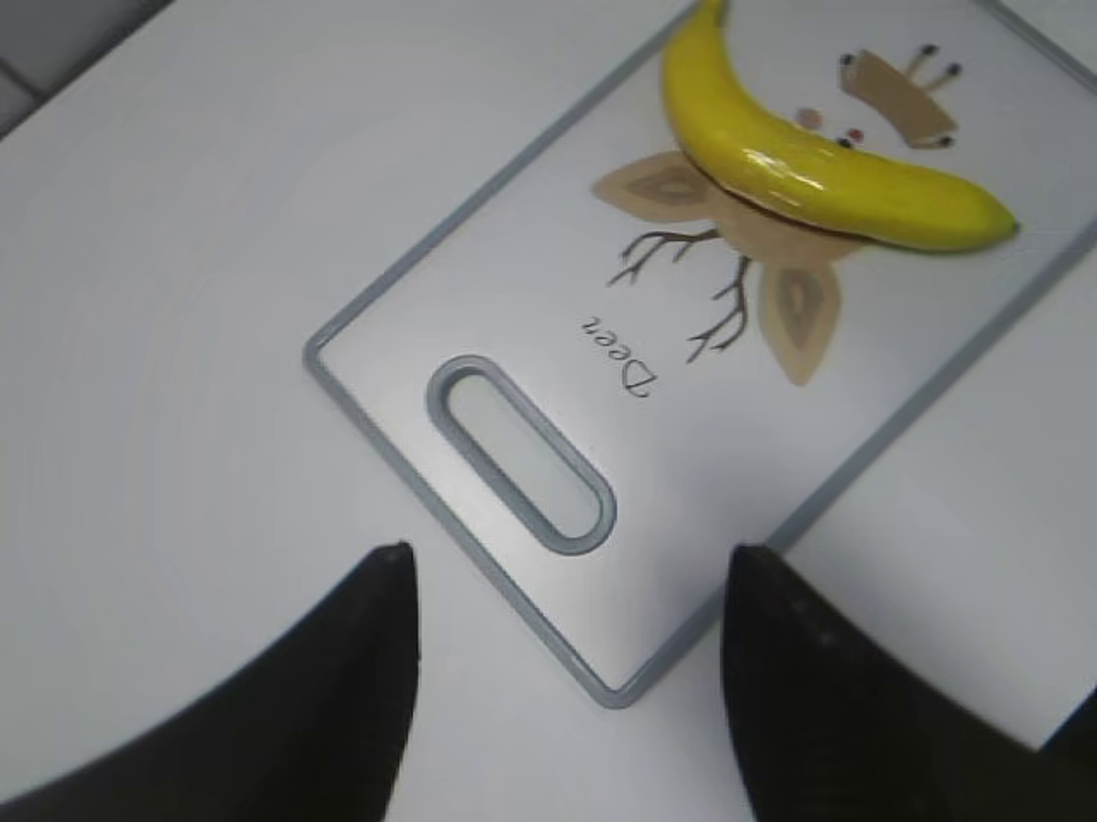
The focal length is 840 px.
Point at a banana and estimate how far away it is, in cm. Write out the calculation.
Pixel: (820, 184)
Edge pixels: (664, 49), (939, 250)
Size in the image = sqrt((939 - 664)^2 + (250 - 49)^2) = 341 px
Actual size ≈ 15.5 cm
Distance = focal length * actual size / size in the image = 840 * 15.5 / 341 = 38.2 cm
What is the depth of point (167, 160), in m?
0.443
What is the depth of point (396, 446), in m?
0.395
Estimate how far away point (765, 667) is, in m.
0.098
